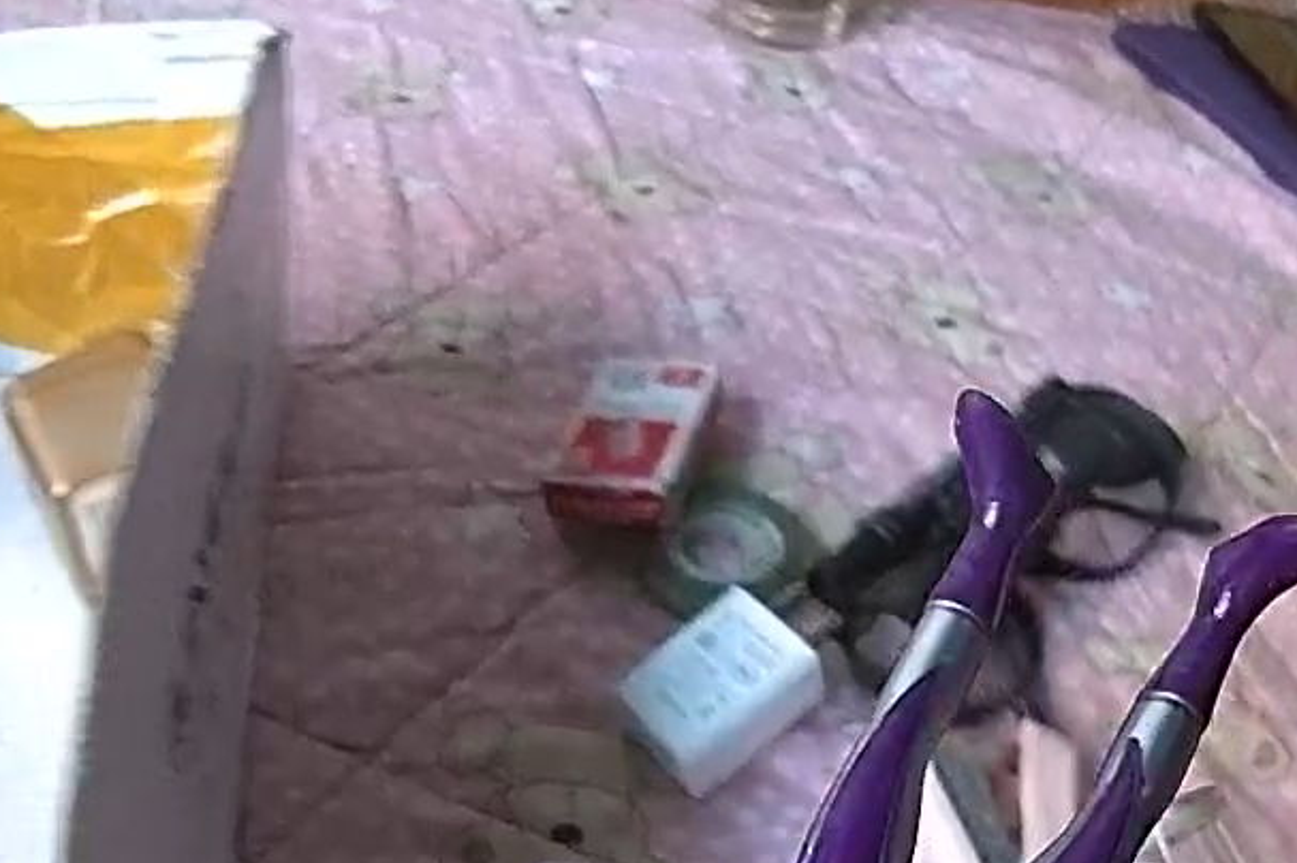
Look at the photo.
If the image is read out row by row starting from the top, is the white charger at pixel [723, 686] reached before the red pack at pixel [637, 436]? no
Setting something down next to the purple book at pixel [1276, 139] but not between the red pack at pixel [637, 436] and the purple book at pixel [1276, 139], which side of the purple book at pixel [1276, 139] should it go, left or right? right
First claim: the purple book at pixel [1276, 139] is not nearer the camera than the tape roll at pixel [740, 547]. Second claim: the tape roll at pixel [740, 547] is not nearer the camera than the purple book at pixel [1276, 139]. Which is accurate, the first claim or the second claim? the first claim
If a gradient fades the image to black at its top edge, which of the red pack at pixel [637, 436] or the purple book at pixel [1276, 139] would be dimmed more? the purple book
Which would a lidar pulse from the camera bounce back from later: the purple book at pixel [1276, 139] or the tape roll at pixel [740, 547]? the purple book
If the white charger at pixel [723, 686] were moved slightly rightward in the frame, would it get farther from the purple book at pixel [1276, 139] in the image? no
